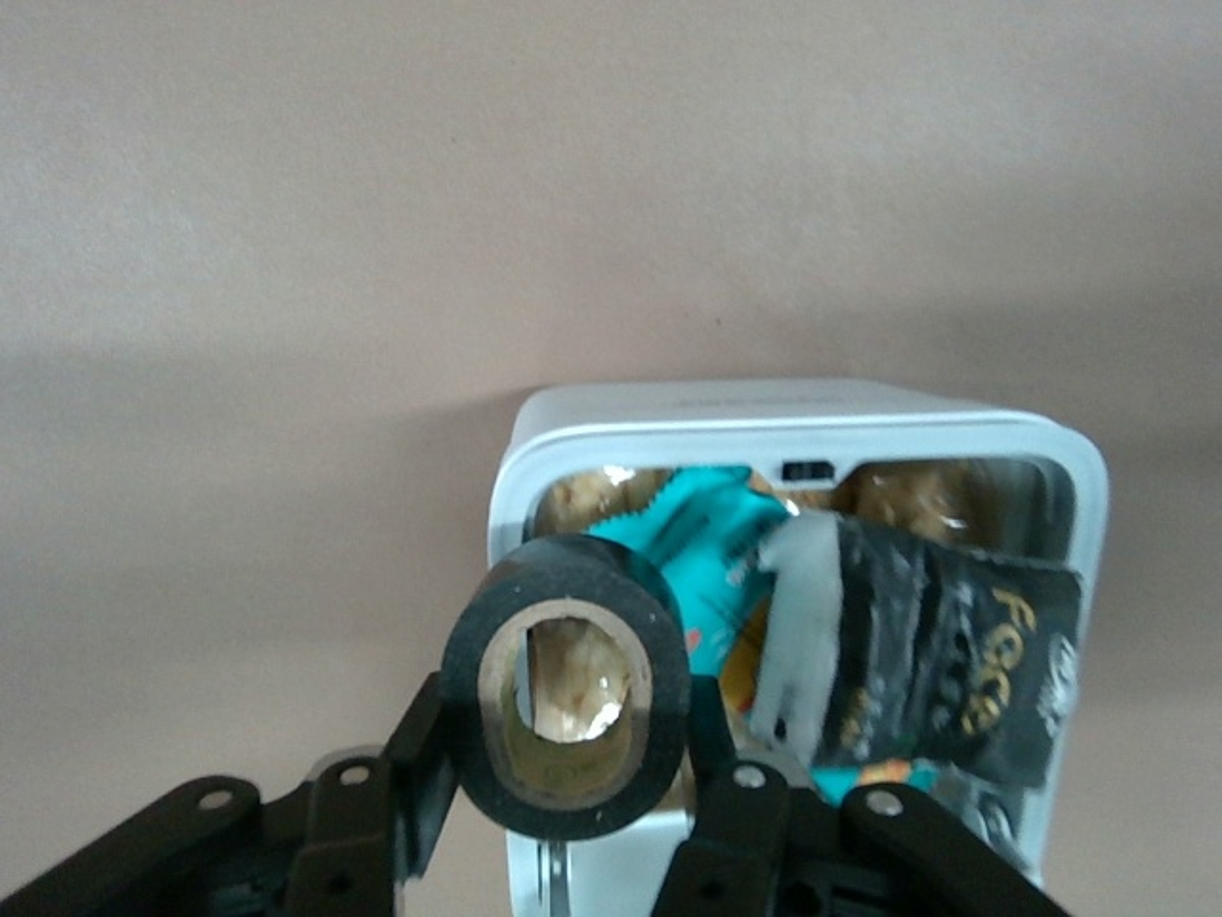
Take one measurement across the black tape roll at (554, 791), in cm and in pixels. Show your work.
Real size ≈ 4.6 cm
Edges: (442, 687), (688, 687)
Apparent size = 688 - 442 = 246 px
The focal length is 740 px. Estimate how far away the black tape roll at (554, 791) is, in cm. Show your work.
Distance = focal length * real size / apparent size = 740 * 4.6 / 246 = 13.8 cm
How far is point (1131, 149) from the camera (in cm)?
28.2
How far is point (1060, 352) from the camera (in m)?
0.298
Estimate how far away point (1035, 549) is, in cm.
19.1
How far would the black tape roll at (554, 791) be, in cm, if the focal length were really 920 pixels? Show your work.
Distance = focal length * real size / apparent size = 920 * 4.6 / 246 = 17.2 cm
